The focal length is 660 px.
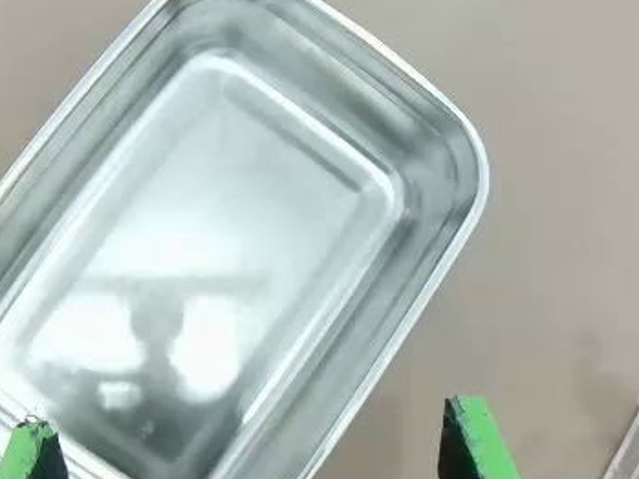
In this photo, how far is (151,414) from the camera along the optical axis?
0.241 metres

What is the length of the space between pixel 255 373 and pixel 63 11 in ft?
0.575

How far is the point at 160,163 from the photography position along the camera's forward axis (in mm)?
260

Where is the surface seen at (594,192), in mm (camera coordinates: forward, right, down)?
(304, 133, -24)

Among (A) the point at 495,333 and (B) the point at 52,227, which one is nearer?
(B) the point at 52,227

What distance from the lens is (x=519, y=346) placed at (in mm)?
280

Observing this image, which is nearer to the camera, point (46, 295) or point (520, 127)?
point (46, 295)

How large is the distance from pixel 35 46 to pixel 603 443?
31.0 cm

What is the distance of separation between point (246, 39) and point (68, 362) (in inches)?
5.81

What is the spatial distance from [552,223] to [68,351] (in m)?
0.216

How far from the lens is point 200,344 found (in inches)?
9.85

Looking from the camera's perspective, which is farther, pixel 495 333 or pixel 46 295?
pixel 495 333

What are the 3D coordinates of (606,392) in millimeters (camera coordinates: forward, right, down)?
(286, 135, 70)

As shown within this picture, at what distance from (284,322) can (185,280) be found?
42mm

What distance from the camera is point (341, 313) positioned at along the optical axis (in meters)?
0.265

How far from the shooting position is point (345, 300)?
0.875ft

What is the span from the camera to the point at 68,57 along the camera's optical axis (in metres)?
0.260

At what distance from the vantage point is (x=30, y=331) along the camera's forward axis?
0.236 meters

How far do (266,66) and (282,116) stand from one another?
2.2cm

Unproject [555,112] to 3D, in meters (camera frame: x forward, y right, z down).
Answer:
(0.308, 0.115, -0.063)

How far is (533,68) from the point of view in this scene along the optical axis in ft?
1.016
